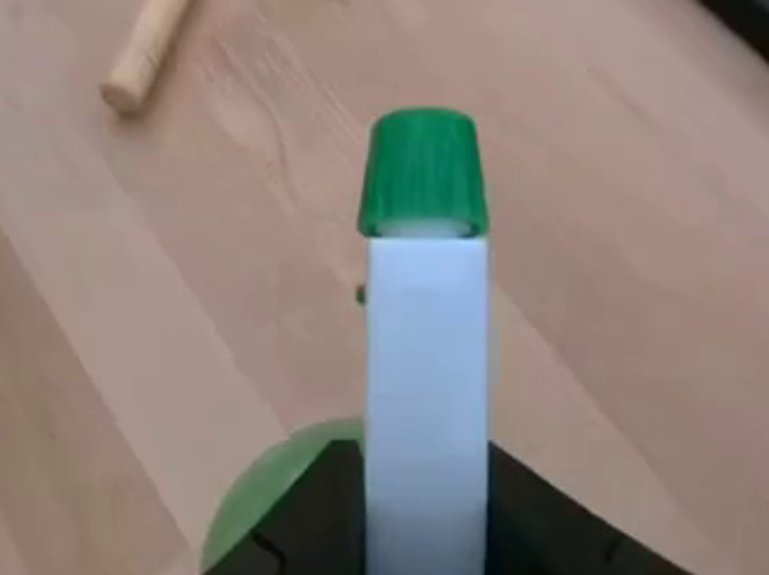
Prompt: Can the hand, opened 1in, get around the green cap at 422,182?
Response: yes

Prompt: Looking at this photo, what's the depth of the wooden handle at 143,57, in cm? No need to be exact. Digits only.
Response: 30

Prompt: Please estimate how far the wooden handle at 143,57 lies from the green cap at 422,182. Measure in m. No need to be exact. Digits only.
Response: 0.24

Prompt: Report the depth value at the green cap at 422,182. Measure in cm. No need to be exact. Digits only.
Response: 9

